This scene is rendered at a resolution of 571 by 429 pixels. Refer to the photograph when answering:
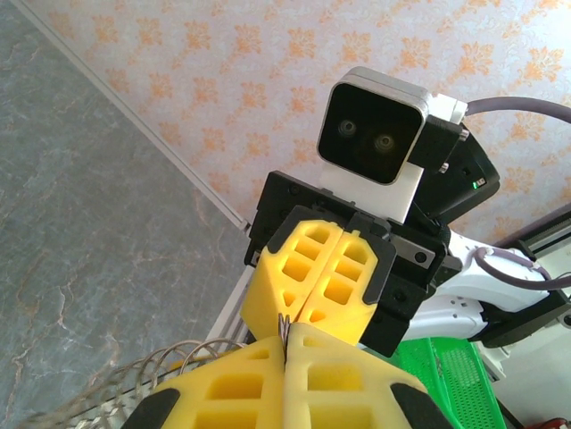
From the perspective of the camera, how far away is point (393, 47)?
0.57 m

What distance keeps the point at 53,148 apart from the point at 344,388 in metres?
0.51

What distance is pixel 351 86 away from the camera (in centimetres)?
14.7

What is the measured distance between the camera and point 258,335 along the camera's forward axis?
13.2cm

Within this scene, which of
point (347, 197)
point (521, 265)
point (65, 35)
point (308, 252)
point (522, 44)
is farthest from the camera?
point (65, 35)

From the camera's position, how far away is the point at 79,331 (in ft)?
1.15

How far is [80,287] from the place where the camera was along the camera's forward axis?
37.7 cm

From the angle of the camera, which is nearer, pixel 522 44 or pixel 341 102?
pixel 341 102

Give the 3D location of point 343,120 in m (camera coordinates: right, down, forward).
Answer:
(0.028, -0.043, 0.157)

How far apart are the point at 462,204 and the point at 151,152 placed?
505 mm

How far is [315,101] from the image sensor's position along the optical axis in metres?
0.63

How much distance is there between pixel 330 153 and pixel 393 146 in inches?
1.17

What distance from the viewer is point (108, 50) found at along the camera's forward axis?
2.216 feet

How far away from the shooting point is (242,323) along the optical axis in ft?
1.70

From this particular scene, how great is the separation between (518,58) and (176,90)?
0.59 metres

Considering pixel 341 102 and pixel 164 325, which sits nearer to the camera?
pixel 341 102

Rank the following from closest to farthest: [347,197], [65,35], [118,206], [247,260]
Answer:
[347,197] → [247,260] → [118,206] → [65,35]

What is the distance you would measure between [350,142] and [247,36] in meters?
0.53

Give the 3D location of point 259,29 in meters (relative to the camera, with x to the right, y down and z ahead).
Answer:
(-0.038, -0.320, 0.600)

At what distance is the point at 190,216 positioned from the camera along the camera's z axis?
0.57 metres

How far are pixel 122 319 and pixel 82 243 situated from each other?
0.10 m

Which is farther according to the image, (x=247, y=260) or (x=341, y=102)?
(x=247, y=260)

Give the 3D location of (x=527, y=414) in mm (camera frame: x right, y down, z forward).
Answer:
(2356, 1897, 3327)
